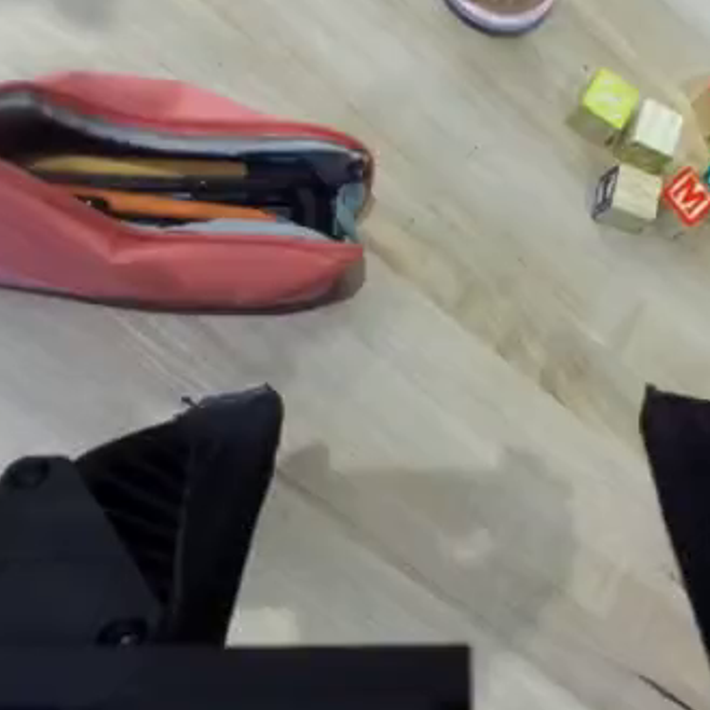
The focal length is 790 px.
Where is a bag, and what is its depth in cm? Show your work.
Pixel: (100, 188)
Opposite edges: (103, 300), (133, 75)
Apparent span = √((133 − 103)² + (300 − 75)²) = 227 px
Physical span ≈ 10.9 cm
Distance from the camera = focal length × physical span ÷ apparent span = 790 × 10.9 ÷ 227 = 37.9 cm
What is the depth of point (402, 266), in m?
0.473
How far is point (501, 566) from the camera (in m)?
0.466
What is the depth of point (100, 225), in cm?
35.3
